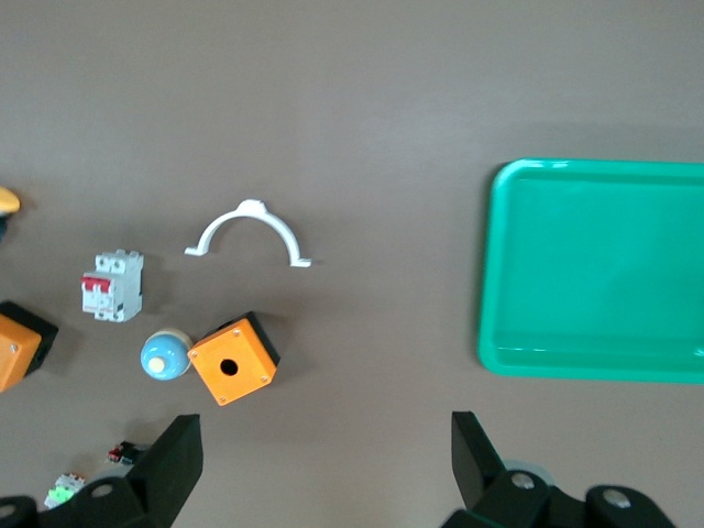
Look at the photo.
Along the camera's viewing axis, point <614, 299> is 0.53 metres out.
Point <492, 311> has a depth from the camera of 0.51 metres.
The z-distance from the camera to point <102, 63> is 0.49 metres.
Judging by eye, point <246, 102> is 0.49 metres from the camera.
In this image, the depth of point <454, 17> is roughly 0.47 metres.
From the viewpoint of this photo, point <172, 282> is 0.54 metres away.
